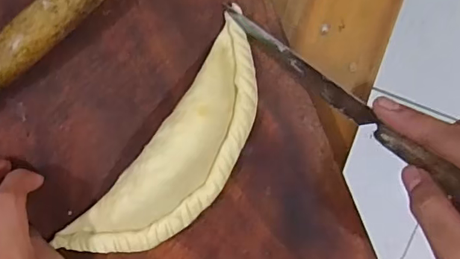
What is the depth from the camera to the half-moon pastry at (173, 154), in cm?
31.8
